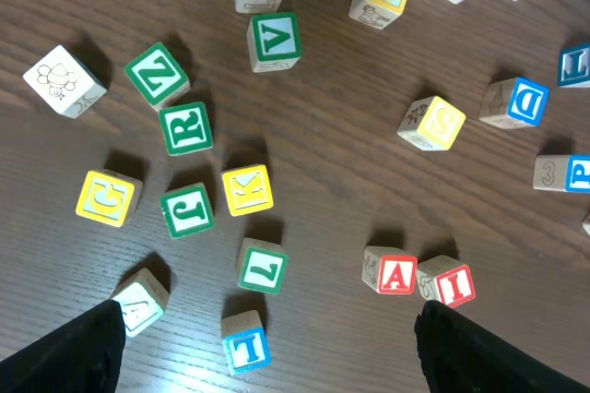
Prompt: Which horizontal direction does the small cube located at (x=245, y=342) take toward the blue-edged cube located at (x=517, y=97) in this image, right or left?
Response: right

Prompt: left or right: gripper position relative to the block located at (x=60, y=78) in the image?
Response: right

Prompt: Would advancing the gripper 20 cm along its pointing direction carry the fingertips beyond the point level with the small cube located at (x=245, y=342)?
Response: Yes.

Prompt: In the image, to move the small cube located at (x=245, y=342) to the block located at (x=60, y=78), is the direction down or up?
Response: up

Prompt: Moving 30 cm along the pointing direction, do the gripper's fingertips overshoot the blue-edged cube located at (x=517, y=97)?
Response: Yes.

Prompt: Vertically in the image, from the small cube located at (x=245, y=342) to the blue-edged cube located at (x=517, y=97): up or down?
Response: up

